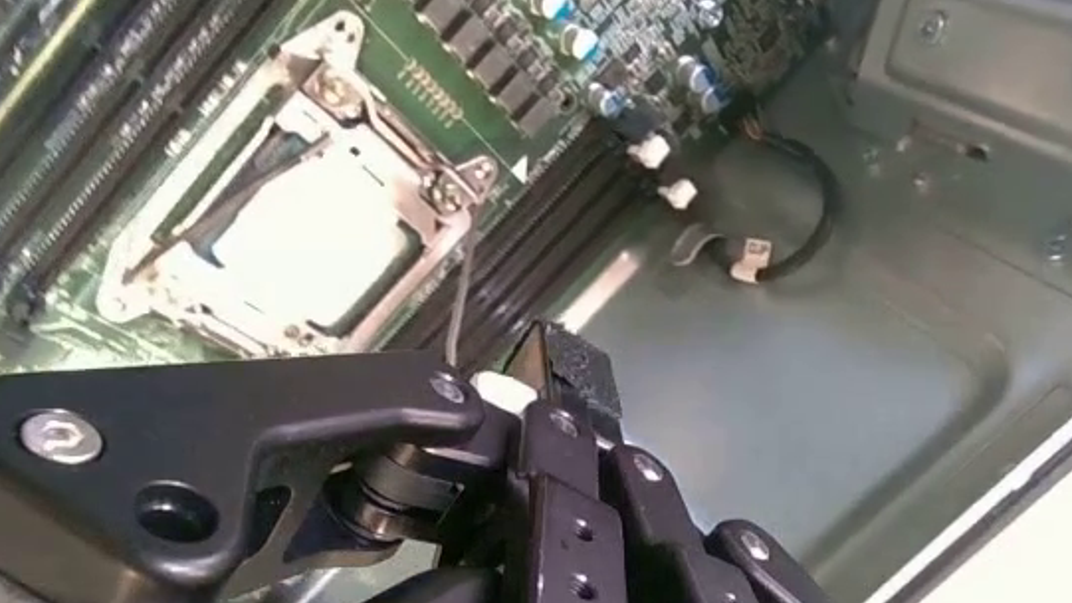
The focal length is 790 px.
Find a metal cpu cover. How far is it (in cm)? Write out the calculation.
Location: (284, 244)
Opposite edges: (198, 139), (401, 306)
Span in the image = sqrt((401 - 198)^2 + (306 - 139)^2) = 263 px
True span: about 7.5 cm
Depth = focal length * true span / span in the image = 790 * 7.5 / 263 = 22.5 cm
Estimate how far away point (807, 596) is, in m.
0.11
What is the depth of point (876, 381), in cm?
20.8
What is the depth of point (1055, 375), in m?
0.18
